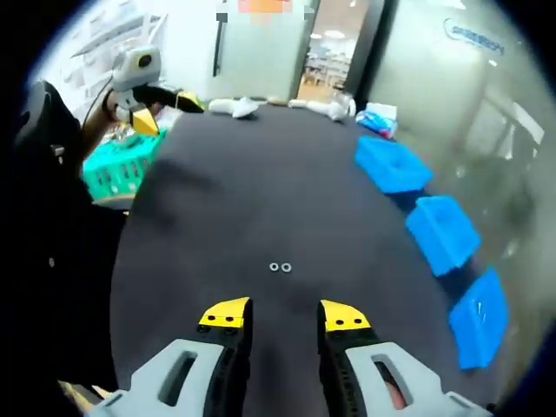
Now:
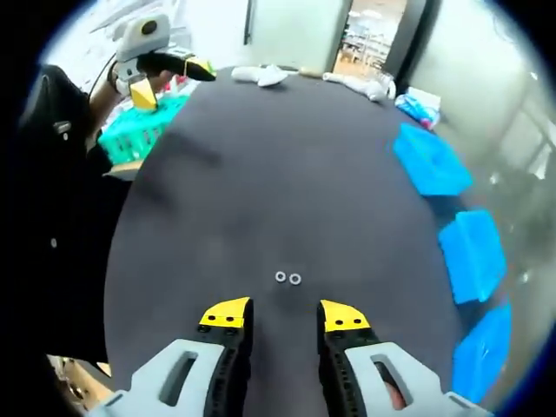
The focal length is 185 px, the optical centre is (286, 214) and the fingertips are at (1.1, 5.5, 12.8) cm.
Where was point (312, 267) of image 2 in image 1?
[300, 266]
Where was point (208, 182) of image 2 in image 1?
[202, 202]
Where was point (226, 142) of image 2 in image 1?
[213, 167]
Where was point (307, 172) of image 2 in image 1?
[284, 187]
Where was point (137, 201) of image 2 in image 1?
[138, 222]
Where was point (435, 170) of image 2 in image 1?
[396, 171]
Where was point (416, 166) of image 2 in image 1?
[377, 170]
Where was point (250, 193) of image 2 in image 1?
[239, 208]
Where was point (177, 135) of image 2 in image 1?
[167, 163]
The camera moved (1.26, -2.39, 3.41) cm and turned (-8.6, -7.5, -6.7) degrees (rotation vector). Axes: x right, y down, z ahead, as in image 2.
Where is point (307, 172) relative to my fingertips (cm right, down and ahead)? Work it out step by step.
Same point in image 1: (284, 187)
Lens distortion: too large to triangulate
Depth by eye ~ 21.4 cm
Right of the camera ~ 2.6 cm
Down from the camera ~ -5.0 cm
Offset = (right, down, depth) - fingertips = (2.6, -5.0, 21.4) - (1.1, 5.5, 12.8) = (1.5, -10.5, 8.6) cm
Between the fingers? no
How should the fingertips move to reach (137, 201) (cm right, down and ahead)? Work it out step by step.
Same point in image 1: (138, 222)
Lens distortion: large, but it has little effect on this depth
Without the rotation = (138, 222) rotated by (8.6, 7.5, 6.7) degrees = (174, 180)
Disparity in x = 174 - 137 = 37 px
Pixels from centre = 174 - 286 = -112 px
Depth = (focal length * move right - pixels from centre * move ahead) / disparity = (185 * 1.26 - (-112) * 3.41) / 37 = (233.1 - (-381.92)) / 37 = 615.02 / 37 = 16.6 cm
Right of the camera ~ -17.6 cm
Down from the camera ~ -1.5 cm
Offset = (right, down, depth) - fingertips = (-17.6, -1.5, 16.6) - (1.1, 5.5, 12.8) = (-18.7, -7.0, 3.8) cm
Between the fingers? no
